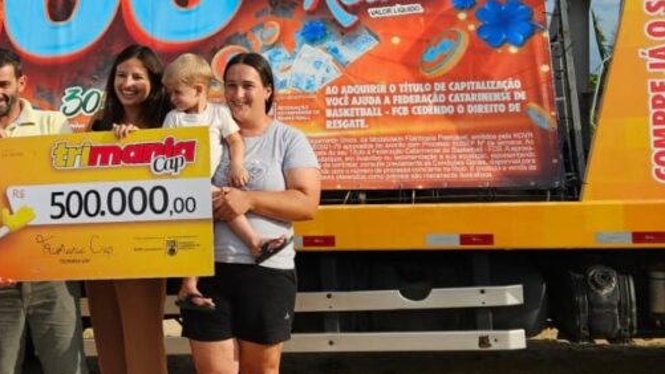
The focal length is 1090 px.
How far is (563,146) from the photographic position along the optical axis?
5.67 meters

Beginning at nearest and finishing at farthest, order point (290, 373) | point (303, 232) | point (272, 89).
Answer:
point (272, 89), point (303, 232), point (290, 373)

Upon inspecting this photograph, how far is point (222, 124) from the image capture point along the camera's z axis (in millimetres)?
4301

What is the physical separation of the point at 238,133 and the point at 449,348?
1.98 m

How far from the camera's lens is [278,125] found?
4.35 metres

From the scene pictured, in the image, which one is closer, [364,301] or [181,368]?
[364,301]

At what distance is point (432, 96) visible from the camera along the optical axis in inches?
222

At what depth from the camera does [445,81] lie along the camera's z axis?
5642 mm

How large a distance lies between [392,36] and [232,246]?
187cm

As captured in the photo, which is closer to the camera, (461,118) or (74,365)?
(74,365)

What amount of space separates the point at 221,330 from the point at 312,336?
4.59 feet

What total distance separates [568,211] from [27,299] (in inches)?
104

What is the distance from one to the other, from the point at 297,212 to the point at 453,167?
1.60m

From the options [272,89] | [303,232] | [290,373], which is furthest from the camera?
[290,373]

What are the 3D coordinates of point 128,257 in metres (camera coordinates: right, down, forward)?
(-0.81, 0.28, 4.29)

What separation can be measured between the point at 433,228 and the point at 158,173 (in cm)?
173

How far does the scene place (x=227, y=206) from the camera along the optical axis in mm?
4173

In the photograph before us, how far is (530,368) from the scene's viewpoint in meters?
7.27

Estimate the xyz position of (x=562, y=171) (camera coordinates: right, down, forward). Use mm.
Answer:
(1137, -83, 5583)

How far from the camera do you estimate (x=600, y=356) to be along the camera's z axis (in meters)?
7.72

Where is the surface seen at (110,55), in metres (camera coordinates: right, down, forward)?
(-1.19, -0.71, 5.75)

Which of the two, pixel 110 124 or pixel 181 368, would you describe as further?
pixel 181 368

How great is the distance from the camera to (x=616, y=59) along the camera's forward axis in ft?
18.3
